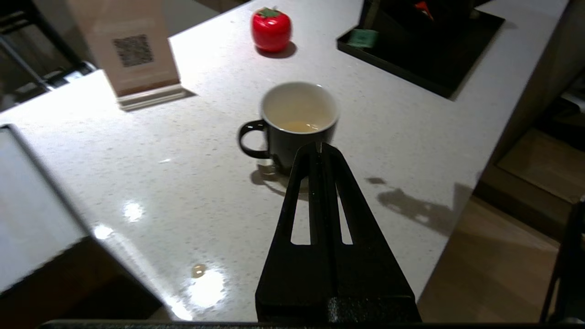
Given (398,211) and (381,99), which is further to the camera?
(381,99)

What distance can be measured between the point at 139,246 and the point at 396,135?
0.380 metres

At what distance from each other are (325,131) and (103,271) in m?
0.236

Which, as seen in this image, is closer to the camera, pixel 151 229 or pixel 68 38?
pixel 151 229

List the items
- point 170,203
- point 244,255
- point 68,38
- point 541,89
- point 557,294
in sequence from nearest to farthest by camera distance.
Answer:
point 244,255 → point 170,203 → point 557,294 → point 541,89 → point 68,38

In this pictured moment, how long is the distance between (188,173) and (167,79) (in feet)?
0.602

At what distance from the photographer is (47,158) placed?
39.4cm

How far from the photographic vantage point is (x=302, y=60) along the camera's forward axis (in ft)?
1.874

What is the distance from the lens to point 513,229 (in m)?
1.316

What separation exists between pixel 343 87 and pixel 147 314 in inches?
17.03

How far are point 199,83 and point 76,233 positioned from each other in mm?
385

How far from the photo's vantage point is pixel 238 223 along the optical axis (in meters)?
0.356

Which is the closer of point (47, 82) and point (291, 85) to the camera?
point (291, 85)

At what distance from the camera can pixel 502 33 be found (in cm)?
67.0

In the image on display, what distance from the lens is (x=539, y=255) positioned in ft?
4.100

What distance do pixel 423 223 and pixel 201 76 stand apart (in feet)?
1.398

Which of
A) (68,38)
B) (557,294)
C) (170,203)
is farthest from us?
(68,38)

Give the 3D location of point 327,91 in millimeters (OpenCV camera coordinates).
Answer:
(41, -91, 357)

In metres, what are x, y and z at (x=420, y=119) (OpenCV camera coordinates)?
(0.208, -0.078, 0.484)

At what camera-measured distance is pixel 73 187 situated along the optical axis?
1.215ft

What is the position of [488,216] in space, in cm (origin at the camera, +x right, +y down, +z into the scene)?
(89.7, 22.4, 135.1)

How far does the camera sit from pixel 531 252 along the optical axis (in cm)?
125.6

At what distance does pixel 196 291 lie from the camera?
305 millimetres
